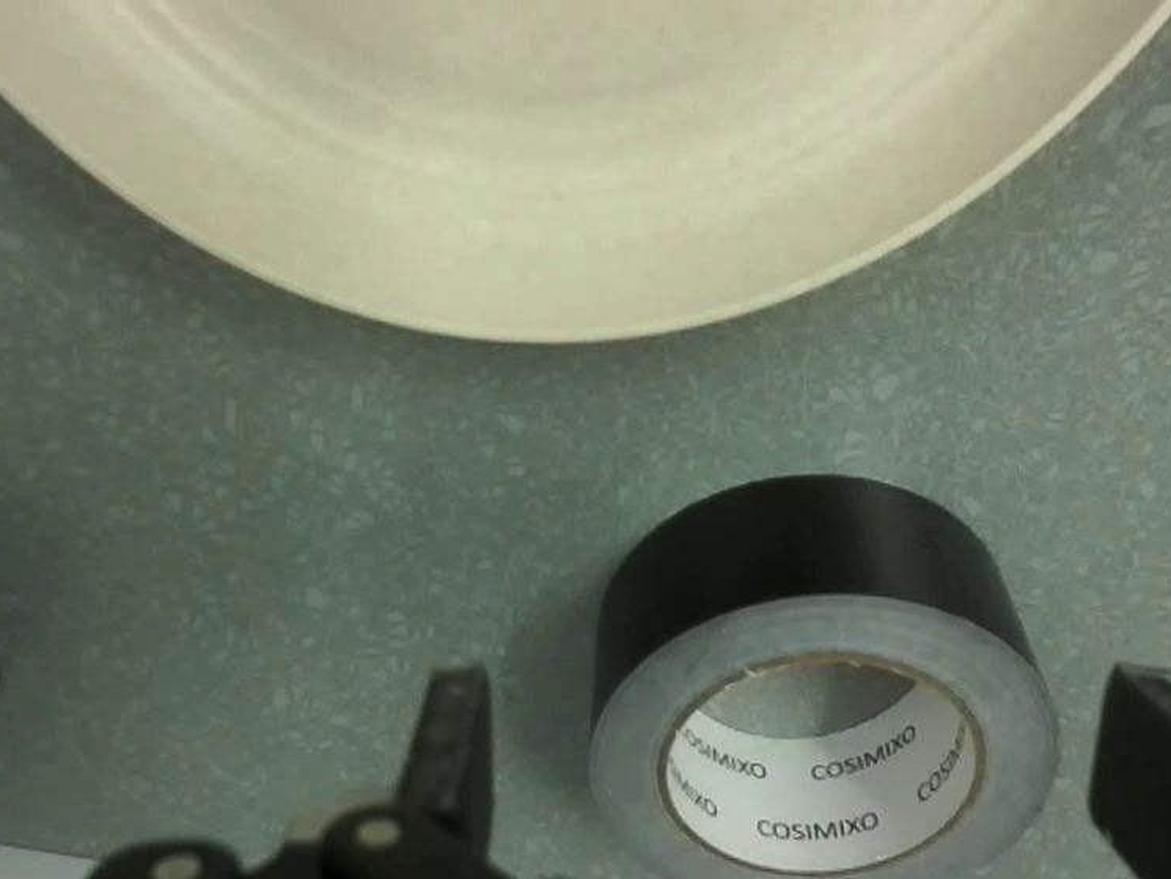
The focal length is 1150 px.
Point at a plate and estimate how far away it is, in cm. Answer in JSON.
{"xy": [530, 170], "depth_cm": 24.2}
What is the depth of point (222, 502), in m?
0.31
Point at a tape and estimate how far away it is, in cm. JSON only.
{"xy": [822, 749], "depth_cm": 35.0}
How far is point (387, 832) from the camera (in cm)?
11.5
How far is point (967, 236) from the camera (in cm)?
25.4
